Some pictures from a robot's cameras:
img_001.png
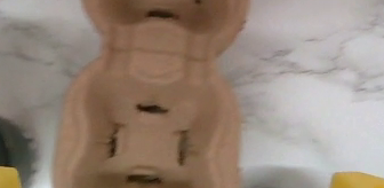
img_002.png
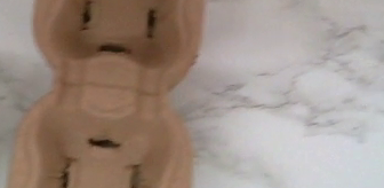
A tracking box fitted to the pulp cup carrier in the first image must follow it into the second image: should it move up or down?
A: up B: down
B: down
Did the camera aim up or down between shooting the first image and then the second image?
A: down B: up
B: up
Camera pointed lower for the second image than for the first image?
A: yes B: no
B: no
